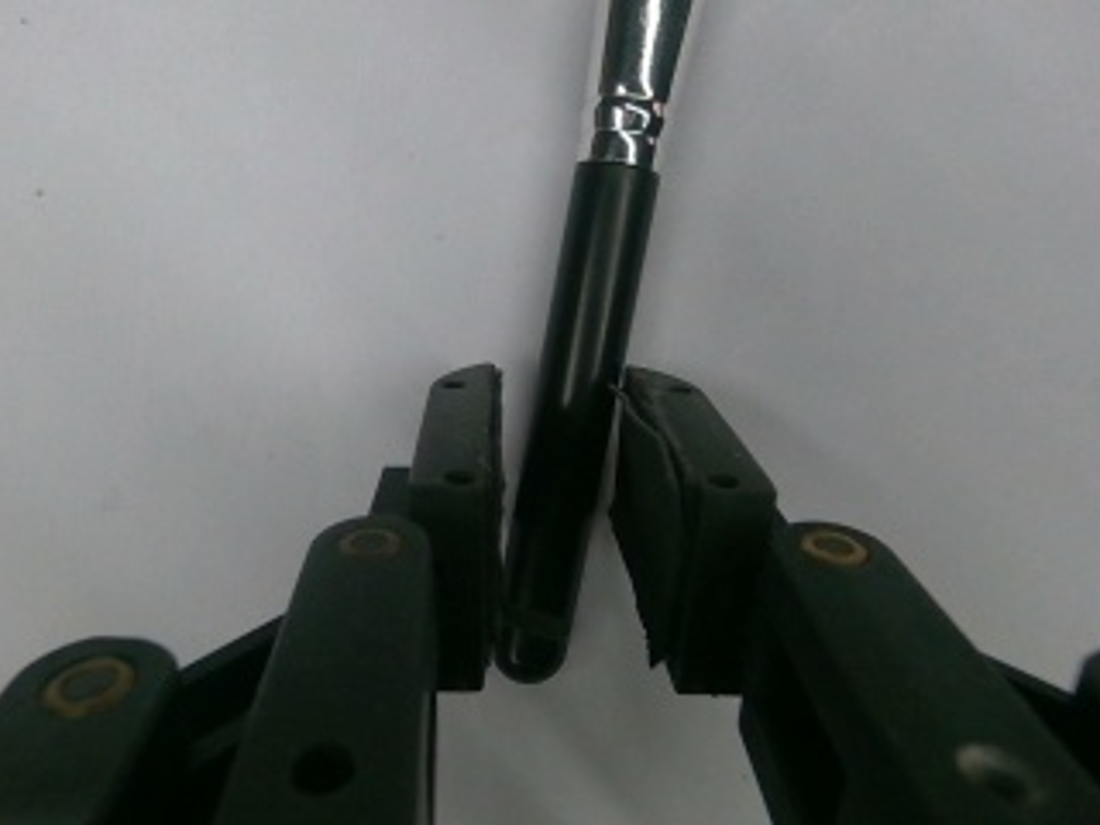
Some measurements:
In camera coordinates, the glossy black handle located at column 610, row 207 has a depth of 8.7 cm.
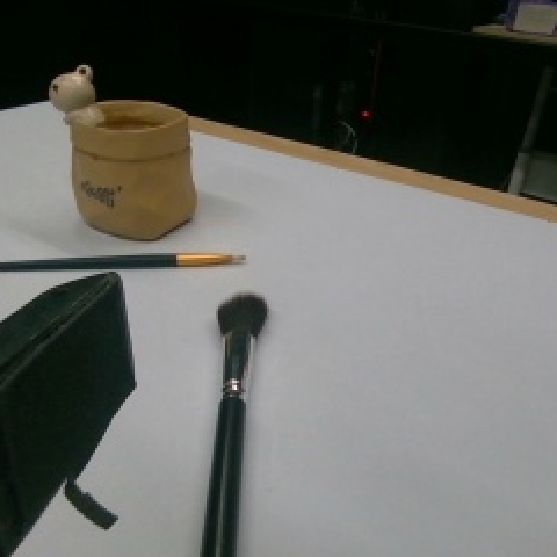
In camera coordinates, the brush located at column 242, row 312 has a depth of 26.0 cm.
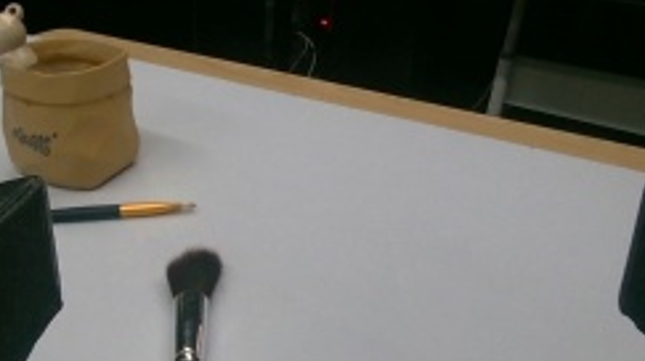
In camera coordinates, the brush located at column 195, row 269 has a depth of 27.2 cm.
